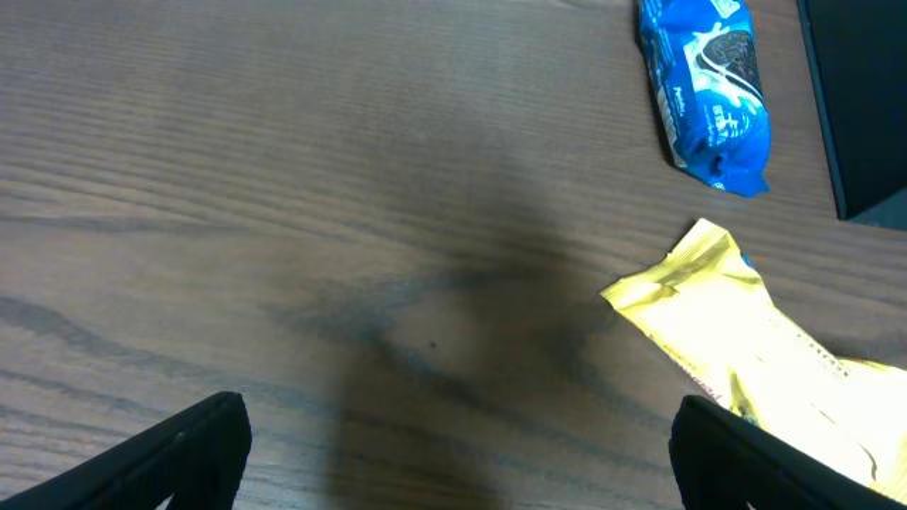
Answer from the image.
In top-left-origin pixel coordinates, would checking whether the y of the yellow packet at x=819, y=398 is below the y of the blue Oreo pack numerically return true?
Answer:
no
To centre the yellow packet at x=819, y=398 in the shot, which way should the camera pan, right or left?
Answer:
right
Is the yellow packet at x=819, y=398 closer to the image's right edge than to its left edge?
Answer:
yes
